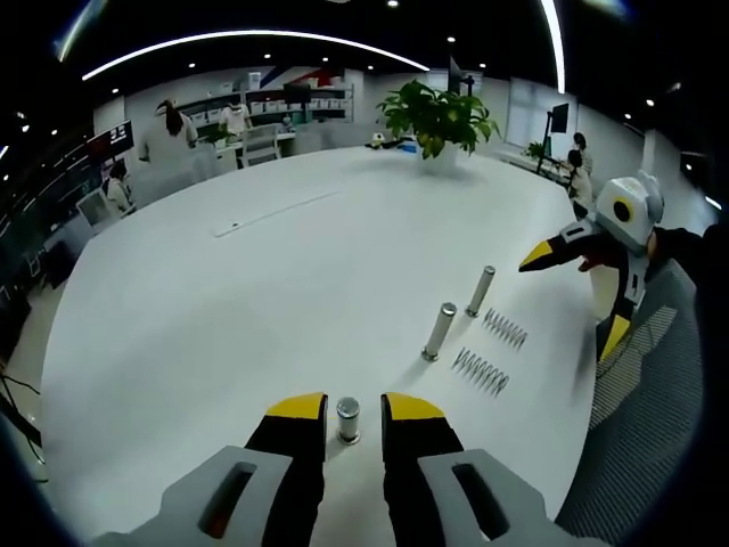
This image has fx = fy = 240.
### More than 2 m between the camera and the surface at [429, 81]? Reply YES or NO.
YES

### Which of the surface at [196, 353] and the surface at [542, 239] is at the greater distance from the camera?
The surface at [542, 239]

### What depth does the camera see the surface at [254, 169] at?
Approximately 0.842 m

### If I'm looking through this camera, how far away is the surface at [543, 365]?
Approximately 0.181 m

### How far back from the lens is the surface at [264, 386]?
Approximately 0.173 m

